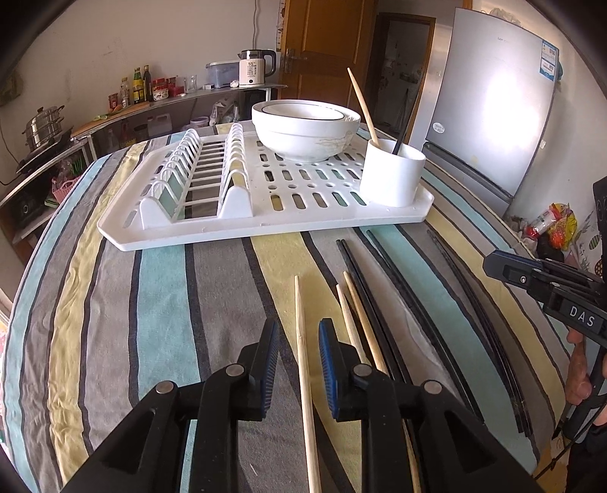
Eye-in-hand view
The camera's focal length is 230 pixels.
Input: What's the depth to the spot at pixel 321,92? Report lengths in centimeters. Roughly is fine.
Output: 132 centimeters
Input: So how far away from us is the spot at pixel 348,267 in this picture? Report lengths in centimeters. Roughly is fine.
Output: 19 centimeters
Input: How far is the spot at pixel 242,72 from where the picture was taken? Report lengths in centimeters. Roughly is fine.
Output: 92 centimeters
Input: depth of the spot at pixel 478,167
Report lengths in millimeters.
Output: 690 millimeters
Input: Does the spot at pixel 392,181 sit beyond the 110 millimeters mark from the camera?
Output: Yes
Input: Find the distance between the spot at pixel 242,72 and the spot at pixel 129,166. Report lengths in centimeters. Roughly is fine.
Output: 107 centimeters
